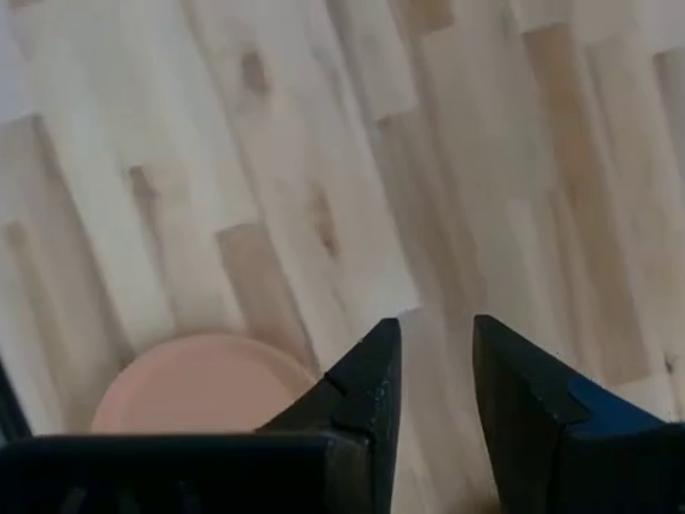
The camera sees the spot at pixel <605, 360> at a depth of 35.0cm.
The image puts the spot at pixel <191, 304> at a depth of 36.7cm.
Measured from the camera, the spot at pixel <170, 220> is 36.1cm away.
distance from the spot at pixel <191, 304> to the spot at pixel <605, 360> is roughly 33.0cm
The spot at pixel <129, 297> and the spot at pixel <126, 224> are 5.5cm apart.
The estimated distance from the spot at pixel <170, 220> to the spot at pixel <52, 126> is 10.8cm.
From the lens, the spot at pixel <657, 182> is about 33.4cm away.
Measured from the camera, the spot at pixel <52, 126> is 36.0cm away.
